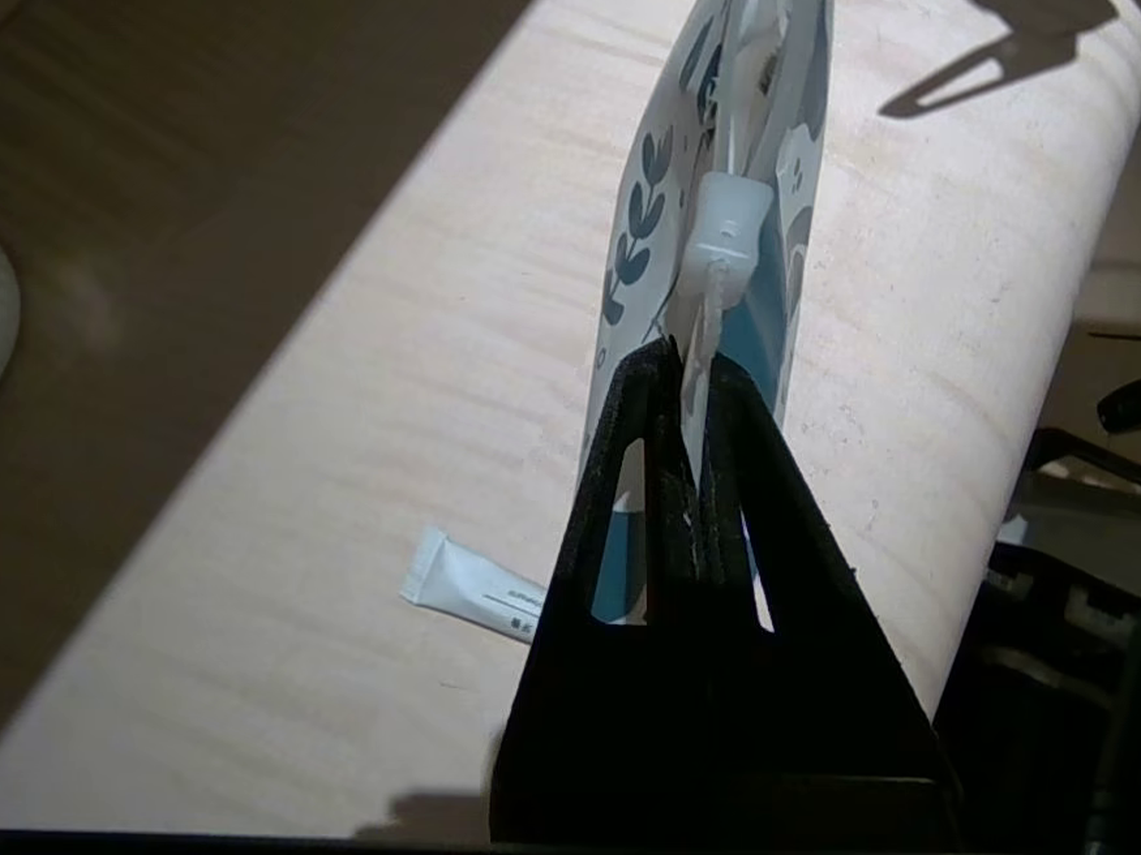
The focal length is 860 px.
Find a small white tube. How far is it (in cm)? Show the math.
Location: (474, 591)
Endpoints: (464, 620), (486, 558)
Size in the image = √((486 − 464)² + (620 − 558)²) = 66 px
Physical size ≈ 1.6 cm
Depth = focal length × physical size ÷ size in the image = 860 × 1.6 ÷ 66 = 20.8 cm
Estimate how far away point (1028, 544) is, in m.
0.768
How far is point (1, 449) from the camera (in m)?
0.225
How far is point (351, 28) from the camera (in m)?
0.285
